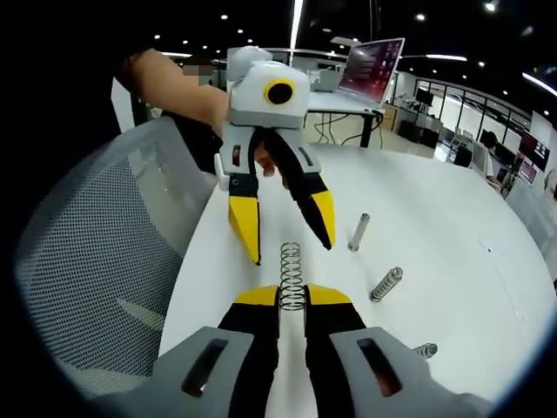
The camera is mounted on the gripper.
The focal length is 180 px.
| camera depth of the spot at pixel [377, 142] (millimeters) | 3179 |
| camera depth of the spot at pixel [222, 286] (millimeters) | 188 |
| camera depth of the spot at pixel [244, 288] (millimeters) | 189 |
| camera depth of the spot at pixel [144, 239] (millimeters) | 181 |
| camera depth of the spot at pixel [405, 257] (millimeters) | 224 |
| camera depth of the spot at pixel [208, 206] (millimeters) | 301 |
